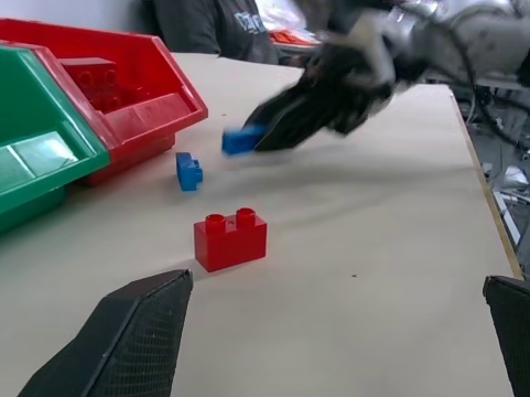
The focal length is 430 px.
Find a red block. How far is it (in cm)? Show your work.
Pixel: (227, 242)
Opposite edges: (195, 247), (266, 229)
Span in the image = √((266 − 195)² + (247 − 229)²) = 73 px
Real span ≈ 3.5 cm
Distance from the camera = focal length × real span ÷ span in the image = 430 × 3.5 ÷ 73 = 20.6 cm
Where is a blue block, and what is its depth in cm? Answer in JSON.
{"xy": [191, 175], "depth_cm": 28.3}
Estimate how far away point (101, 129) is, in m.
0.25
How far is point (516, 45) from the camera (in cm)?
30.1
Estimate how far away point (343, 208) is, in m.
0.28
